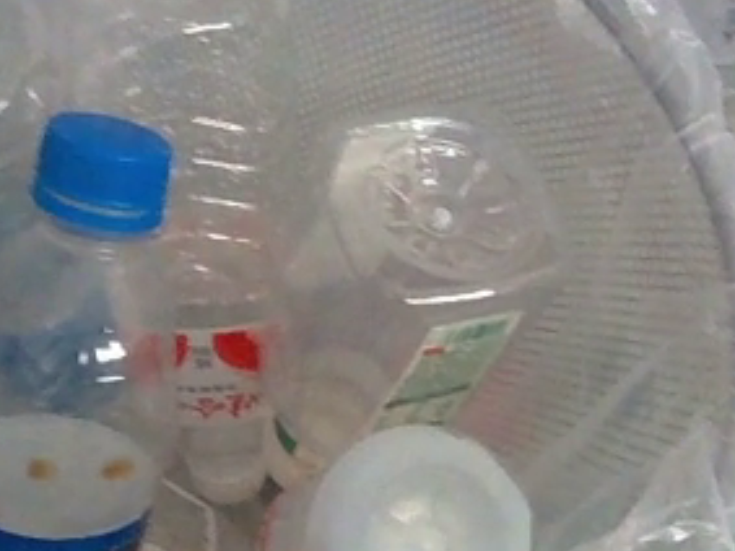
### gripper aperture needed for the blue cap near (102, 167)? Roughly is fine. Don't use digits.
one inch

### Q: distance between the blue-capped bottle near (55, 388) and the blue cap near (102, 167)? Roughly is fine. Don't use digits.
two inches

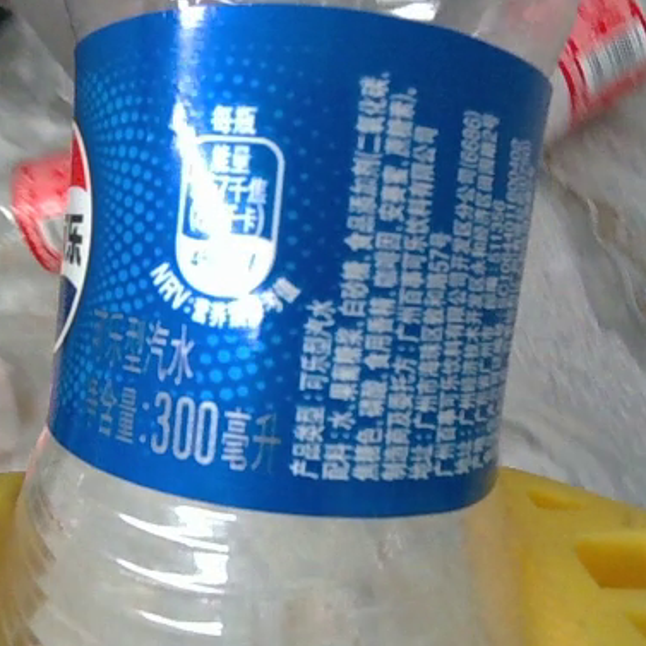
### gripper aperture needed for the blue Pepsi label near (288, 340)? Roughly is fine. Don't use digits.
two inches

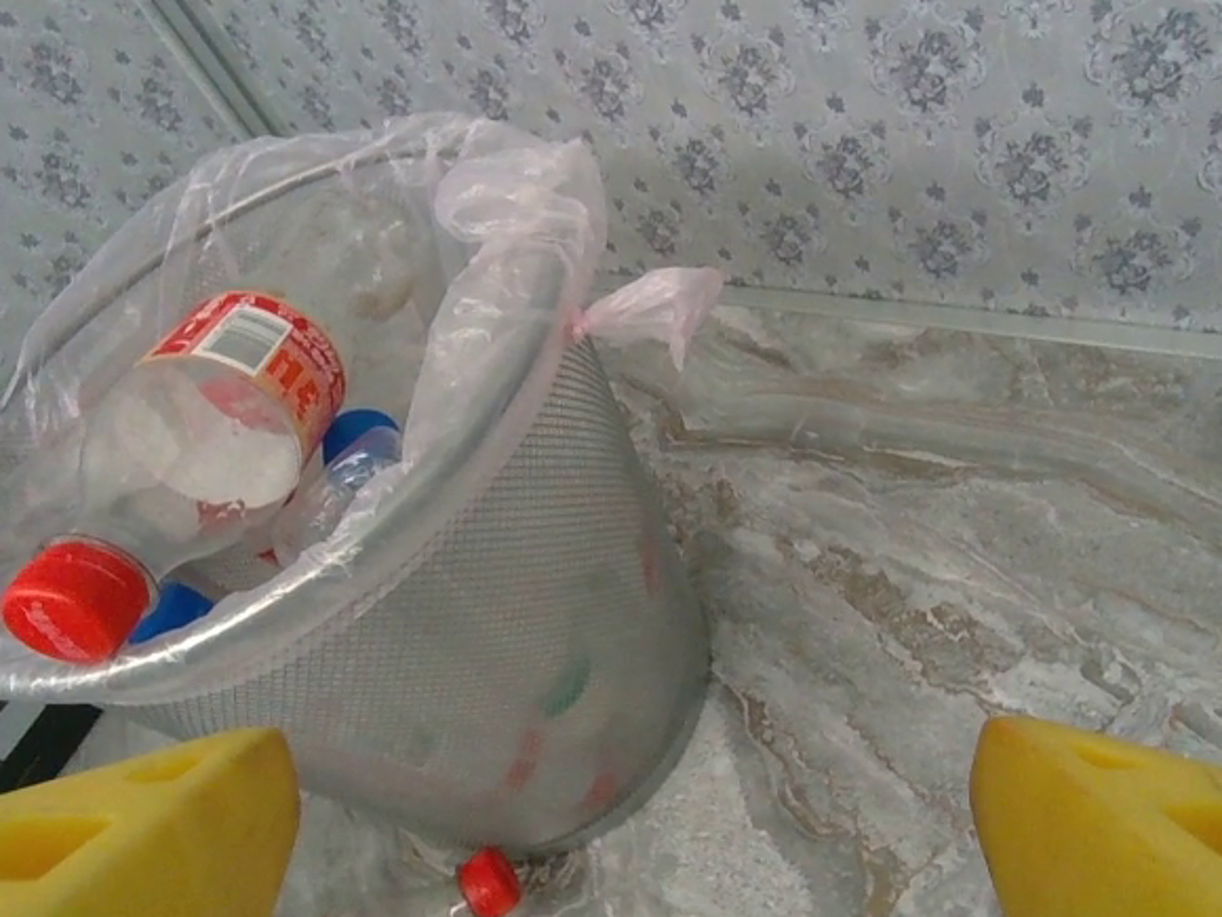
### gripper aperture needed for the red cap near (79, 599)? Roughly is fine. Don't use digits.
one inch

